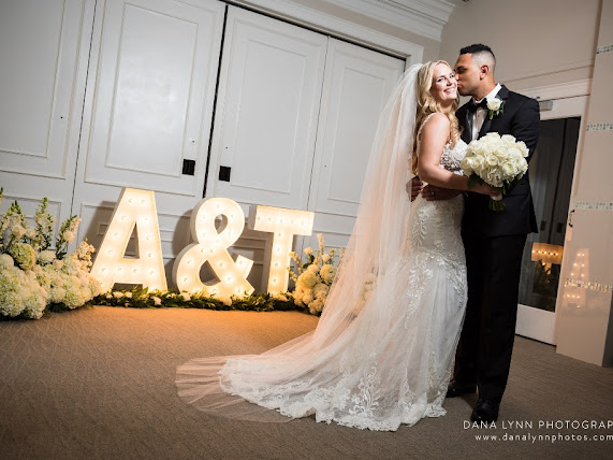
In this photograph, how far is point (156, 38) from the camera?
5220 mm

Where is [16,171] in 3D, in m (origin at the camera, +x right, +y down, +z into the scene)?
(-2.41, -0.49, 4.71)

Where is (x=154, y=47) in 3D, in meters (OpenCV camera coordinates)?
(-1.41, -1.68, 5.22)

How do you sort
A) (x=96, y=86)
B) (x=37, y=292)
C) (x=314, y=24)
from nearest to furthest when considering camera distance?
(x=37, y=292), (x=96, y=86), (x=314, y=24)

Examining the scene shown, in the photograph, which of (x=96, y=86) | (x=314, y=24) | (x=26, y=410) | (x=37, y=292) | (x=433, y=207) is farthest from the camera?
(x=314, y=24)

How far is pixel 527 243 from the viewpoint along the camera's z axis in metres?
5.47

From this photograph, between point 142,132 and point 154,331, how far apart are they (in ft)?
7.07

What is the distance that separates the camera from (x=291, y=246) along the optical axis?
568 cm

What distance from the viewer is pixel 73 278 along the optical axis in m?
4.19

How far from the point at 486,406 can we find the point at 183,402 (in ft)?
4.65

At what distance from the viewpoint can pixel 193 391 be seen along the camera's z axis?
2.62 metres

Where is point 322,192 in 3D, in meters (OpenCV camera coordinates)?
(0.18, -0.41, 6.25)

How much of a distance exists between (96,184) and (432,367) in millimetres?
3581

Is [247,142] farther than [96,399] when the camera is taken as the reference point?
Yes

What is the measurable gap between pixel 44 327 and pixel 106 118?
2.17m

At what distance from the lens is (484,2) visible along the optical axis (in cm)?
620

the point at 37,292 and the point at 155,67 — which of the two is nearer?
the point at 37,292

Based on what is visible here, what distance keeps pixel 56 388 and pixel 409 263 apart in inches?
68.3

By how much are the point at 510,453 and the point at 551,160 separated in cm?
369

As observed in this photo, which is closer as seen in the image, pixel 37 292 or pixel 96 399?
pixel 96 399

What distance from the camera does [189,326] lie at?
4.16m

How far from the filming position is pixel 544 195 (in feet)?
17.6

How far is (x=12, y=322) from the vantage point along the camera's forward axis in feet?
11.9
